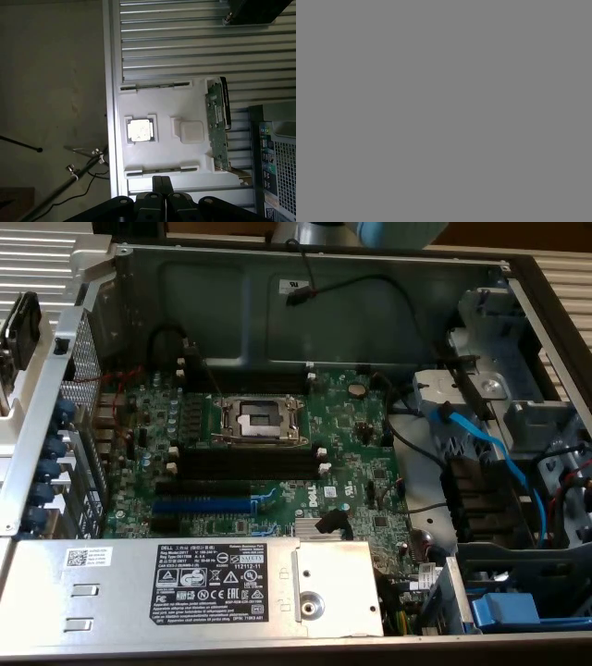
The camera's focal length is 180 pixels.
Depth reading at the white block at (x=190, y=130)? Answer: 22.7 cm
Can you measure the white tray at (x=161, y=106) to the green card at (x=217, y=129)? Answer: 11.5 cm
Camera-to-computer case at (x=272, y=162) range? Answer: 32.2 cm
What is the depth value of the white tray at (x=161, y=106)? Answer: 37.0 cm
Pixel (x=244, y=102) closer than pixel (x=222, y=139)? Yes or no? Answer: no
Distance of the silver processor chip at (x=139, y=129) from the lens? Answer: 35.7 cm
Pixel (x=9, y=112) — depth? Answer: 128.3 cm
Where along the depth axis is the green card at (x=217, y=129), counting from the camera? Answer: 31.9 cm
